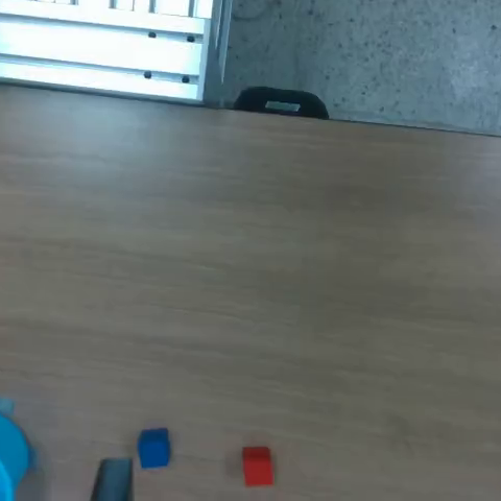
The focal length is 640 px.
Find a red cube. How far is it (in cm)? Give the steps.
Pixel: (258, 467)
Edges: (243, 467), (271, 465)
Span in the image = sqrt((271 - 243)**2 + (467 - 465)**2) = 28 px
Real span ~ 2.5 cm
Depth = focal length * real span / span in the image = 640 * 2.5 / 28 = 57.1 cm
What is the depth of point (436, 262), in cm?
56.1
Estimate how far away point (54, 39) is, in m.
0.500
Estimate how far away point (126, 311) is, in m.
0.590
